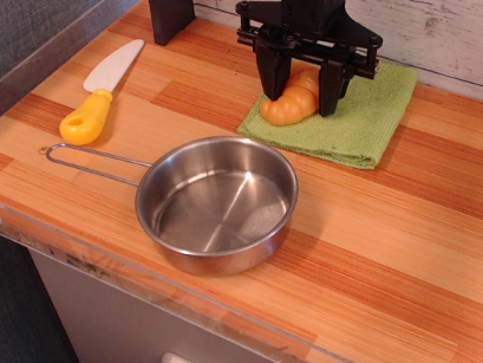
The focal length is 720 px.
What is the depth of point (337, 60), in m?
0.47
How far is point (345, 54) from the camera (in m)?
0.47
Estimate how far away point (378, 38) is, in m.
0.46
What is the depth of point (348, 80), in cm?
50.4
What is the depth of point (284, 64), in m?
0.51
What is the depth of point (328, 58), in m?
0.48
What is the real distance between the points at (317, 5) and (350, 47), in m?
0.04
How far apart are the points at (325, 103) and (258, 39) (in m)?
0.06
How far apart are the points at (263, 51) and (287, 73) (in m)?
0.04
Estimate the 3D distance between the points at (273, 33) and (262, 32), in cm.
0.8
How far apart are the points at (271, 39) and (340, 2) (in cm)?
5.3
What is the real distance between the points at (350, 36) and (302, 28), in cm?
3.1
